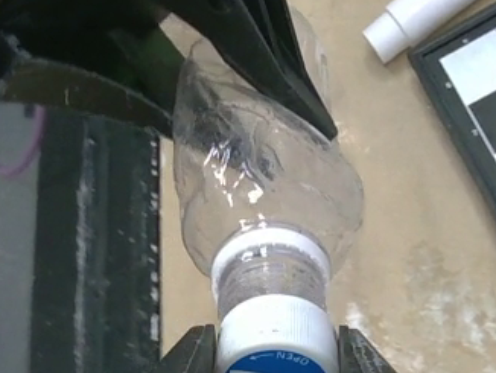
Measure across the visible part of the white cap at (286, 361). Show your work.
Physical span ≈ 2.5 cm
Edges: (216, 361), (337, 361)
Span in the image = 337 - 216 = 121 px
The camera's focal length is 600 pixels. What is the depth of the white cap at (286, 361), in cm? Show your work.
Distance = focal length * physical span / span in the image = 600 * 2.5 / 121 = 12.4 cm
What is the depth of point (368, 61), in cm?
39.9
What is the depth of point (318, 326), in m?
0.13
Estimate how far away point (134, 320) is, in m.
0.42
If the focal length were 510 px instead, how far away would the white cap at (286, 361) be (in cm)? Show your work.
Distance = focal length * physical span / span in the image = 510 * 2.5 / 121 = 10.5 cm
